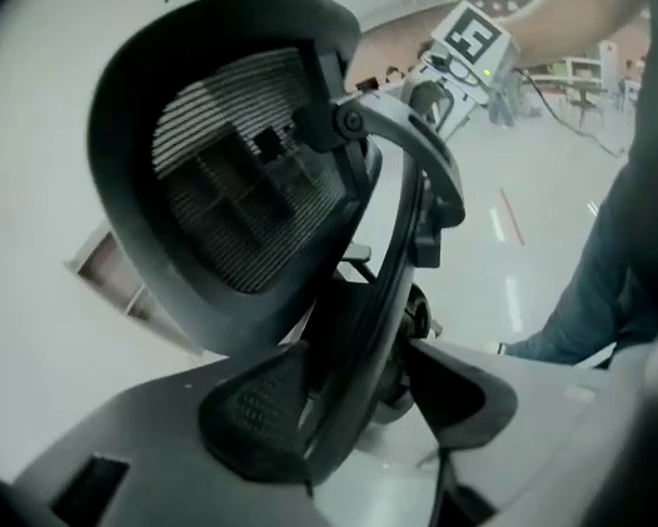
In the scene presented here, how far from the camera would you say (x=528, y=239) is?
957 mm

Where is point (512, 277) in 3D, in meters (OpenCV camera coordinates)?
(1.204, 0.115, 0.916)

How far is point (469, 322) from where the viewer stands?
934 millimetres

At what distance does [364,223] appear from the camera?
2.013 metres

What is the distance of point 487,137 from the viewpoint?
1913mm

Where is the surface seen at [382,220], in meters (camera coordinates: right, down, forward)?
(0.561, -0.453, 1.916)

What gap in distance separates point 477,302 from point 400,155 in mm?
2615

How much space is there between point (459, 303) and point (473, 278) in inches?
8.59

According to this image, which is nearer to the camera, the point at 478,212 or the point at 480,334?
the point at 480,334

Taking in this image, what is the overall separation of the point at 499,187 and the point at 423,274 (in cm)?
131.1

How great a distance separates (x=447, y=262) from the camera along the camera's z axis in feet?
4.098

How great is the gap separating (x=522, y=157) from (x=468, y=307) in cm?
216.4

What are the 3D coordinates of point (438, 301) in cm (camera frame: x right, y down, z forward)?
(72.2, 26.2, 112.6)

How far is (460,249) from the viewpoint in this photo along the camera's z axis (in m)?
1.242

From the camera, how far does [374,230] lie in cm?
187.3

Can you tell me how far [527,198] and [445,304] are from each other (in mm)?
1355

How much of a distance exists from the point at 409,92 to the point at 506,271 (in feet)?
4.486

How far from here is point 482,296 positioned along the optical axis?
97.6 cm

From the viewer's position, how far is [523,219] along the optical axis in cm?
105.3
